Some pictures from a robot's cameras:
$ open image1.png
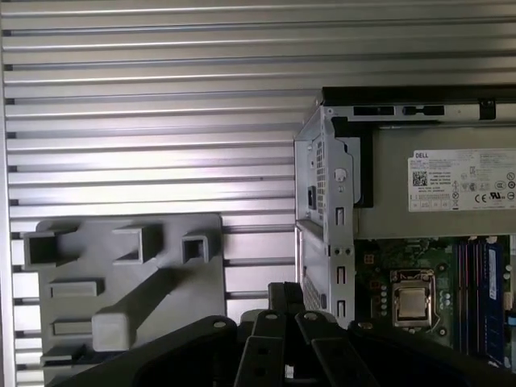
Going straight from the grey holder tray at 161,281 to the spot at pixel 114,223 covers 3.6 inches.
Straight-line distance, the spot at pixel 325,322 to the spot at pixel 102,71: 15.1 inches.
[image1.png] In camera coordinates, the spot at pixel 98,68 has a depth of 14.6 inches.
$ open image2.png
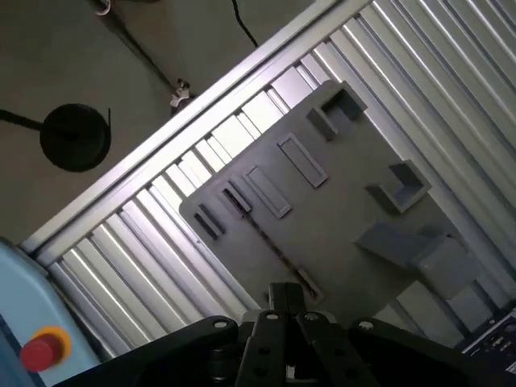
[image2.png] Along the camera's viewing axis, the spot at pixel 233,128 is 12.9 inches out.
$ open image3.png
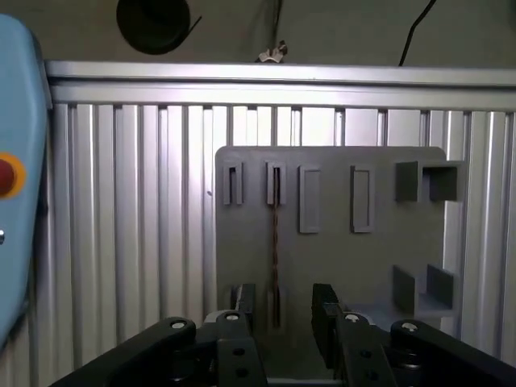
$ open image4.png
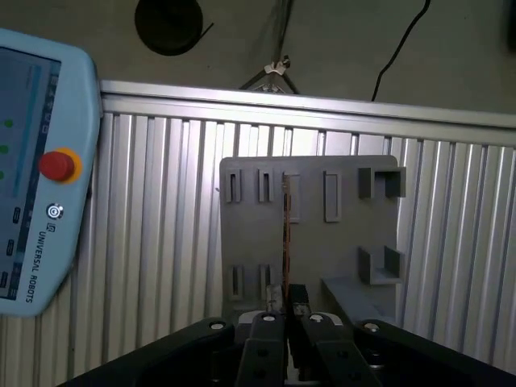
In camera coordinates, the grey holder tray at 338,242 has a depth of 14.6 inches.
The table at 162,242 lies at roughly 14.6 inches from the camera.
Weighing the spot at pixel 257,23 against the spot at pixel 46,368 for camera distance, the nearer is the spot at pixel 46,368.
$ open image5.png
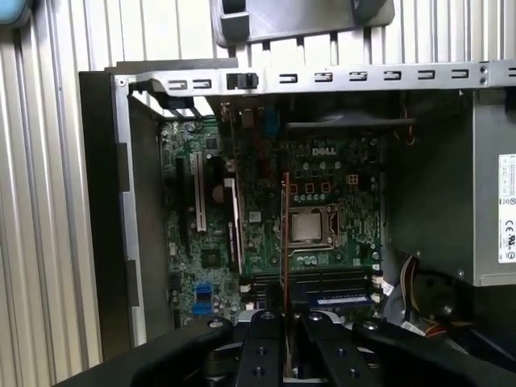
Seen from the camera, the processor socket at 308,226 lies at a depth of 14.2 inches.
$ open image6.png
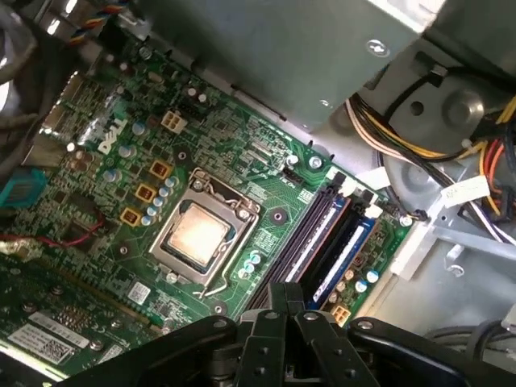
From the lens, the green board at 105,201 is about 8.3 inches away.
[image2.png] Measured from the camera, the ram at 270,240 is 12.6 inches away.
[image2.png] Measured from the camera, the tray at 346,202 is 12.7 inches away.
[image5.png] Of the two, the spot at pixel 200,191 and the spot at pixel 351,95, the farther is the spot at pixel 200,191.
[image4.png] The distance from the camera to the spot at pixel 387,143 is 14.9 inches.
